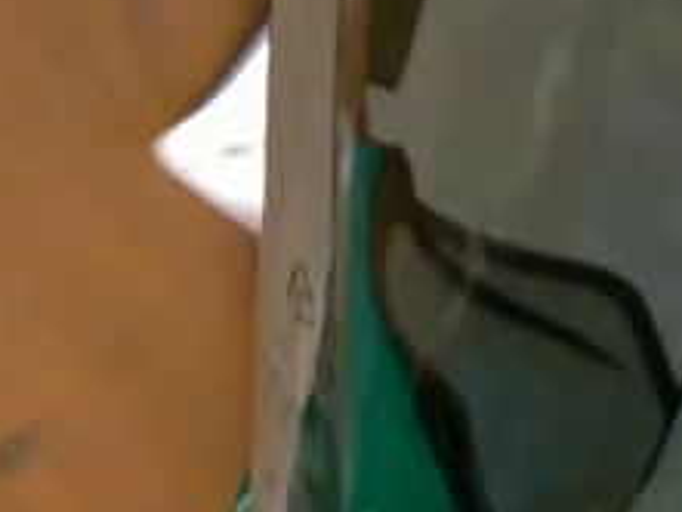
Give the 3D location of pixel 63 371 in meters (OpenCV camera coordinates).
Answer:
(-0.099, 0.042, 0.370)

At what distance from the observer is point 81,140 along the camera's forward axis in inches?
14.91

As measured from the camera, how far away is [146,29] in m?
0.39

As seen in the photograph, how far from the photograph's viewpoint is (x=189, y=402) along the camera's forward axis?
0.39 meters

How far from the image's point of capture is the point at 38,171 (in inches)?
14.58

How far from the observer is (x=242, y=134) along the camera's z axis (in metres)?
0.36

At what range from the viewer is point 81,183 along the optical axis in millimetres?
378

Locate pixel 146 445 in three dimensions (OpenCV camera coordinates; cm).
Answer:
(-7.2, 7.1, 38.3)

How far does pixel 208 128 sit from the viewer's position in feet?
1.23

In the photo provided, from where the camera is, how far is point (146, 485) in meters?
0.38

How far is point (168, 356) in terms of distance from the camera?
391mm
